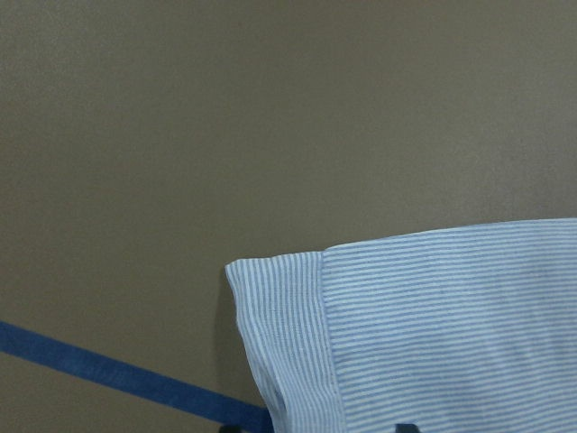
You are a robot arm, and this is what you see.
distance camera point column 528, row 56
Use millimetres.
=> 247 millimetres
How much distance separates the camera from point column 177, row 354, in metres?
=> 0.166 metres
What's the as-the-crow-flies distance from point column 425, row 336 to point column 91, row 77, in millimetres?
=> 189 millimetres
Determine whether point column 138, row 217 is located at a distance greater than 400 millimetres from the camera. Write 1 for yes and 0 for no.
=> 0
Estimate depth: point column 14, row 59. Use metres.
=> 0.186 metres
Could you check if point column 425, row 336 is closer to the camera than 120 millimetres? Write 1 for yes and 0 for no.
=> 0
